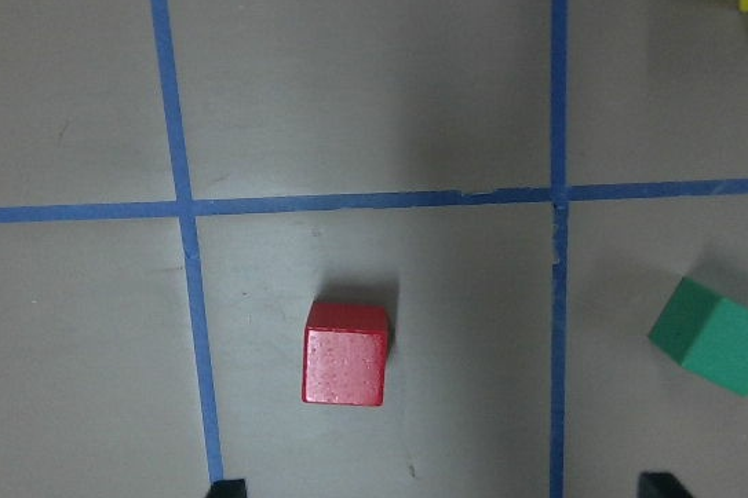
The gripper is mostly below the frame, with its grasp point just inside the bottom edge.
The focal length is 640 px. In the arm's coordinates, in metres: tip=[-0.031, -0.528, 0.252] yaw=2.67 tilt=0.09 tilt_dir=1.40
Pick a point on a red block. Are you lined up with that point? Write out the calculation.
Red block: pixel (346, 334)
Spot straight below the gripper: (399, 270)
Offset right in the picture ≈ -0.033 m
Offset up in the picture ≈ -0.027 m
Picture right, in the arm's axes = (cos(yaw), sin(yaw)) = (cos(2.67), sin(2.67)) = (-0.891, 0.454)
Picture up, in the arm's axes = (-sin(yaw), cos(yaw)) = (-0.454, -0.891)
Move = offset right · picture right + offset up · picture up = -0.033 · (-0.891, 0.454) + (-0.027) · (-0.454, -0.891) = (0.042, 0.009) m
New position = tip + move = (-0.031, -0.528) + (0.042, 0.009) = (0.011, -0.519) m
Length of the move = √(0.042² + 0.009²) = 0.043 m
Lined up (within 0.02 m)? 0.043 ≥ 0.02, so no
